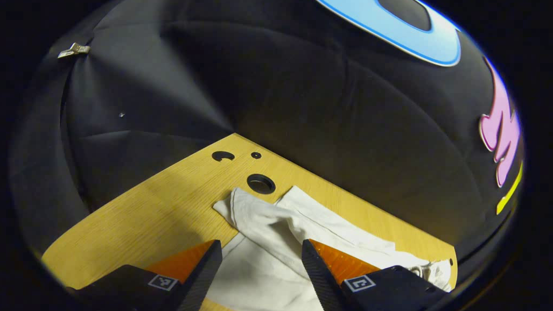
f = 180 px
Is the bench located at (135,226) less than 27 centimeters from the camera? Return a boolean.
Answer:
true
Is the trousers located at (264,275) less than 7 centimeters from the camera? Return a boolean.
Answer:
false
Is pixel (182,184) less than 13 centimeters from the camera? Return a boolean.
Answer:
false
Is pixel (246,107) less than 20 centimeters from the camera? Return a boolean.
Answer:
false
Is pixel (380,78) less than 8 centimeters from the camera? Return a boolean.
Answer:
false
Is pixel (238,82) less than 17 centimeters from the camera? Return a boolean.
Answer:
false
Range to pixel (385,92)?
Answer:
22 centimeters
